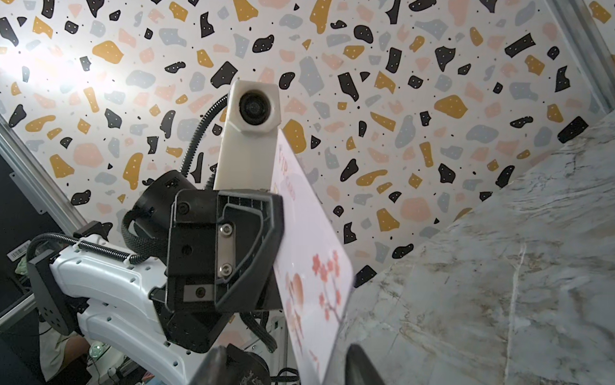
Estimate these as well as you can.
Measure the straight-line distance from point x=98, y=6 to the white card at pixel x=310, y=251. (Unit: inches) Tell me briefly.
Answer: About 29.7 inches apart.
7.3 inches — is the white card at pixel x=310, y=251 closer than that to the camera? (Y/N)
Answer: Y
Is point x=188, y=215 nearer than 4 inches to the camera or not? (Y/N)
Answer: N
Straight-line distance, point x=329, y=310 to point x=110, y=337 (inches)? Tell me briefly.
Answer: About 16.9 inches apart.
What's the 3D distance point x=531, y=115 to point x=188, y=215 (inches)? Tell me briefly.
Answer: 28.1 inches or so.
Camera-to-point x=329, y=310 range (inches)? Answer in a sentence.
Answer: Point x=329, y=310 sits about 3.4 inches away.
Distance of point x=531, y=115 from the lens (inches)? Tell me briefly.
Answer: Close to 26.2 inches.
